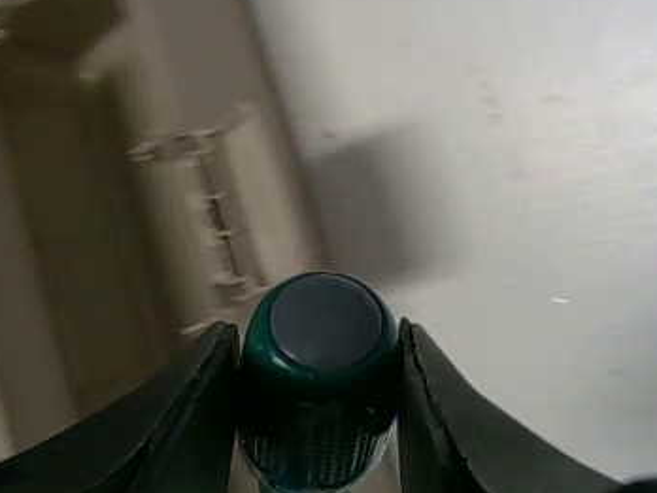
Can you tell how far the spot at pixel (303,301) is from the camera?
Answer:
5.3 inches
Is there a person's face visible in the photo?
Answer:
No
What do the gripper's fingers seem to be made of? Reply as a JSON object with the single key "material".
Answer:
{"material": "plastic or rubber"}
How far does the spot located at (320,329) sit from the spot at pixel (74,408)?
Answer:
14.2 inches
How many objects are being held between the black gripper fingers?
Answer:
One
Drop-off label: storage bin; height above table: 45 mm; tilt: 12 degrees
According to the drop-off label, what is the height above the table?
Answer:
45 mm
